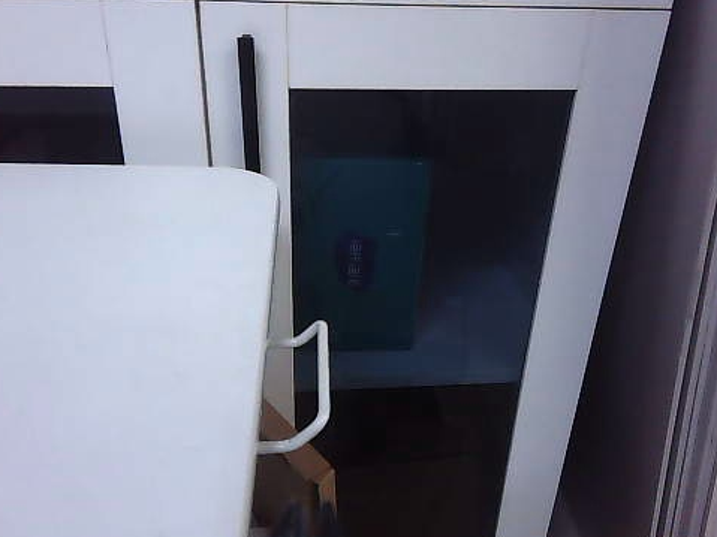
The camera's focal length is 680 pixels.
**Question:** depth from camera for pixel (219, 184)
(a) 0.511 m
(b) 0.357 m
**Answer:** (a)

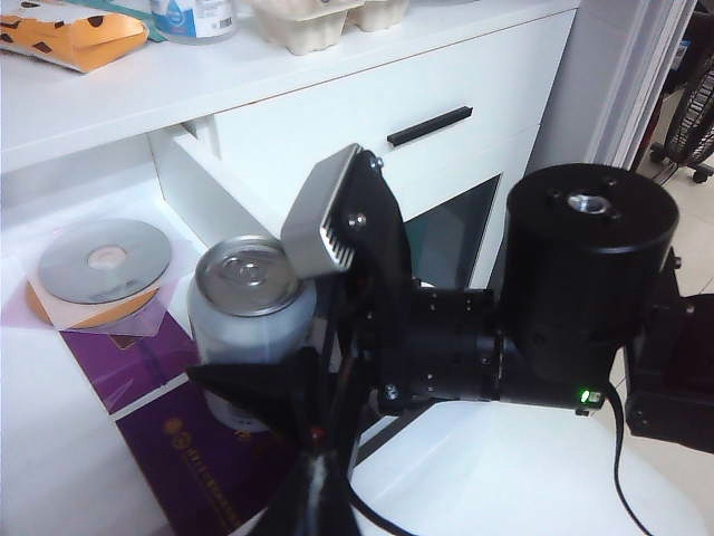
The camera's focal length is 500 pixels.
**Question:** depth from camera for the purple box at (206, 462)
(a) 0.246 m
(b) 0.377 m
**Answer:** (b)

